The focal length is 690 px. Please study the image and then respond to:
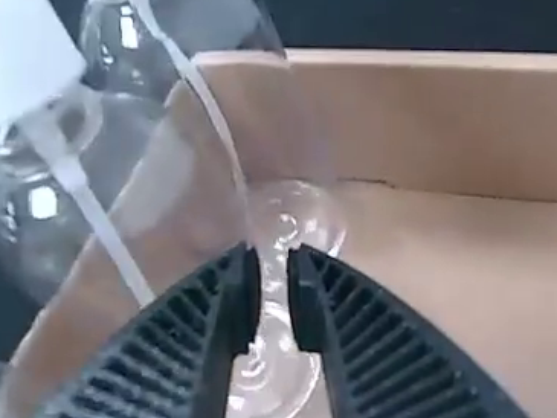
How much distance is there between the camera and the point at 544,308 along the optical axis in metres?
0.177

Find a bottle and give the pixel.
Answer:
[280,218]

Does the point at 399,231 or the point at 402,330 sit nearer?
the point at 402,330

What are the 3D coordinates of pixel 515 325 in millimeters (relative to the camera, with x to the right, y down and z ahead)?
(61, 30, 178)

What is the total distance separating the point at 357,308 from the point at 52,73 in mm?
59

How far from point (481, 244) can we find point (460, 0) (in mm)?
101

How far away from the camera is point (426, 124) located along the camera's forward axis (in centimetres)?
19.2

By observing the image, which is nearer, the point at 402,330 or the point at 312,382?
the point at 402,330

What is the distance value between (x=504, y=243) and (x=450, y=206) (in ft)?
0.068

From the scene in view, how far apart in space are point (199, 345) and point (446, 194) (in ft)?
0.405

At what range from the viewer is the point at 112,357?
0.104 metres

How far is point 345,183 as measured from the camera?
22.3cm

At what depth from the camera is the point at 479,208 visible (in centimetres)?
20.4

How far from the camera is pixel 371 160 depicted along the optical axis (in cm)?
21.2

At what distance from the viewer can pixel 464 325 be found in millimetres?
183

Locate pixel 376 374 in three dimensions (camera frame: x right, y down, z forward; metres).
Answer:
(0.014, 0.023, 0.099)

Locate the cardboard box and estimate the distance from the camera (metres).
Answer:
(536,139), 0.181 metres

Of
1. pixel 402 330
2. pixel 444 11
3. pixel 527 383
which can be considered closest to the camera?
pixel 402 330

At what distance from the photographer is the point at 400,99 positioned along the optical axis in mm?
187
